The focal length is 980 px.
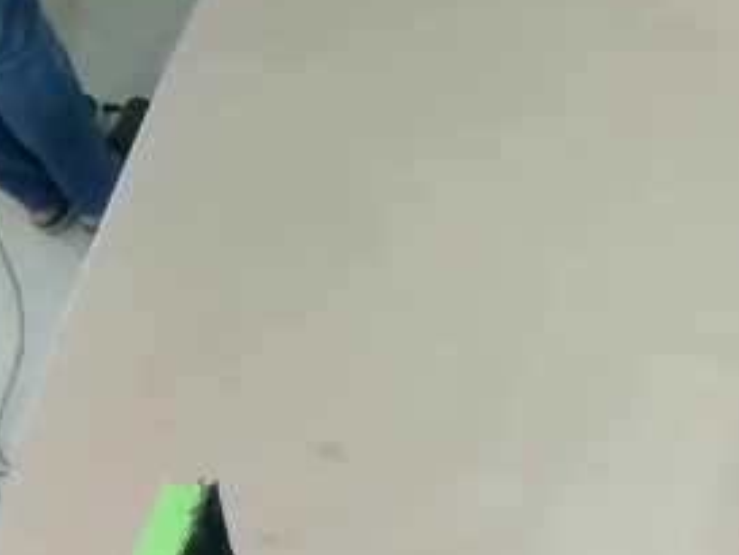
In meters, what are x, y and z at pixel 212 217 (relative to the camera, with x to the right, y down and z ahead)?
(-0.100, -0.037, 0.618)

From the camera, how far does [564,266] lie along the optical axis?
558 millimetres

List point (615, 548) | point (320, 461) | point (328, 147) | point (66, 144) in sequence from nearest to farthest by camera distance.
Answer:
point (615, 548) < point (320, 461) < point (328, 147) < point (66, 144)

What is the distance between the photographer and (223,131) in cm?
64.5

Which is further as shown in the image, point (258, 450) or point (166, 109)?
point (166, 109)

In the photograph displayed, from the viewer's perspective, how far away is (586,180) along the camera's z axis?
0.578m

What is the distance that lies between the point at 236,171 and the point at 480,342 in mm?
198

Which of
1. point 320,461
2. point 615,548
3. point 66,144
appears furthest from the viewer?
point 66,144

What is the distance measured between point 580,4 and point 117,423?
40.3cm

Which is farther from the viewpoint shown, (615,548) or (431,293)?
(431,293)

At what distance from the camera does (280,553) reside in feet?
1.710

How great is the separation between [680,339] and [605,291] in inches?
2.04

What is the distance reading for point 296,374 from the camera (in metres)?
0.563

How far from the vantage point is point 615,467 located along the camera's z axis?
0.505m

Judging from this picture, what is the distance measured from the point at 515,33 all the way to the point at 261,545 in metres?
0.361

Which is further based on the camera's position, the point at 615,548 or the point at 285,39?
the point at 285,39

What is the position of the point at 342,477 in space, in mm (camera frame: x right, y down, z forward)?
(-15, 110, 533)

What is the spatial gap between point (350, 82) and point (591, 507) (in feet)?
1.034

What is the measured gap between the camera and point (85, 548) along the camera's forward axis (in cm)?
54.3

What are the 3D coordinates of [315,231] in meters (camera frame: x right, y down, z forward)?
(-0.033, -0.028, 0.600)

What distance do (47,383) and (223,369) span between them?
11.7 centimetres

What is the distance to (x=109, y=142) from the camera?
1.767m

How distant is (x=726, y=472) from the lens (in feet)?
1.611
